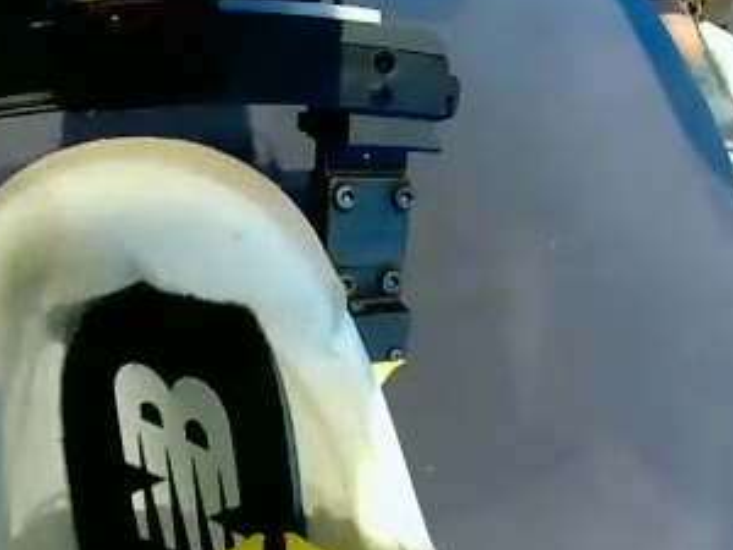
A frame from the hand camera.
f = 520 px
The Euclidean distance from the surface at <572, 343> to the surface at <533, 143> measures 9 cm.
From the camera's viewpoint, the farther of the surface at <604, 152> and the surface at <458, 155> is the surface at <604, 152>.
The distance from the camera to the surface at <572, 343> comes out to 21 cm.
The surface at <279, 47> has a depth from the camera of 9 cm.
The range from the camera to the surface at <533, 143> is 24 cm.
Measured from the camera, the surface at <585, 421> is 20 cm away.
